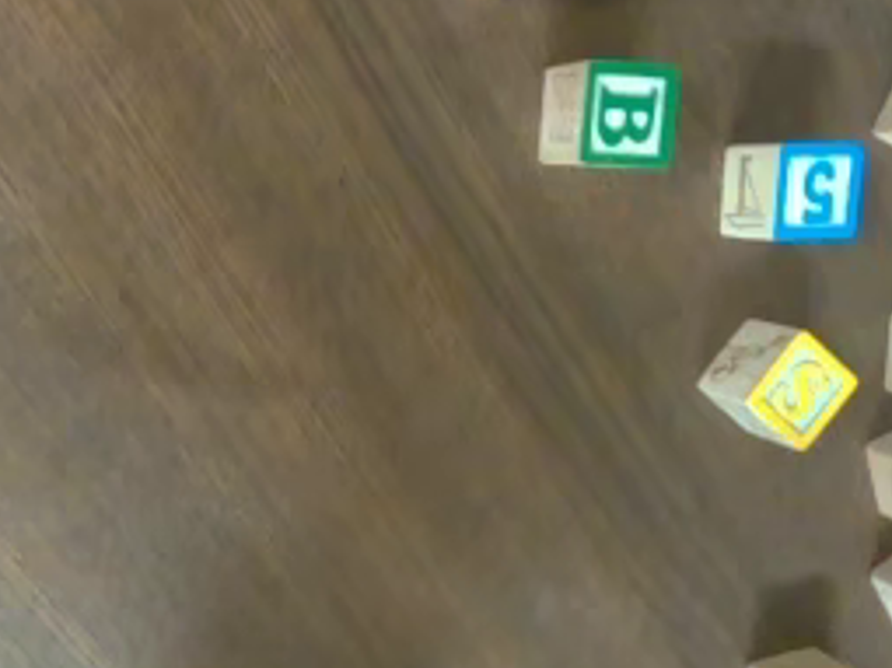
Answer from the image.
Is the block at <774, 382> narrow enough for the jaws at an opening of 3 centimeters? (yes/no)
No.
Left or right: in which direction does the block at <774, 382> need to move to be horizontally centred, with the camera kept still?
Left.
